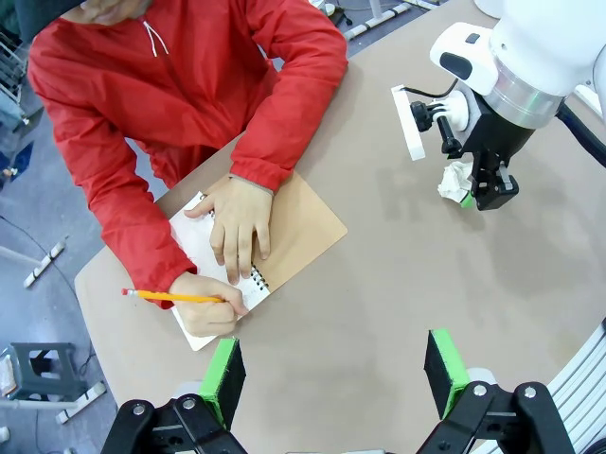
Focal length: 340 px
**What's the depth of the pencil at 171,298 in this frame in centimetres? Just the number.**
39.3

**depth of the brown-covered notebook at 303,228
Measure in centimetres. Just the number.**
47.9

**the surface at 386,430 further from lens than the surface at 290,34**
no

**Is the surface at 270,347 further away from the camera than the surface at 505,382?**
yes

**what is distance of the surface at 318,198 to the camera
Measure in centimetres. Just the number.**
48.8

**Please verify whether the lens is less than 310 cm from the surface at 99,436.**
yes

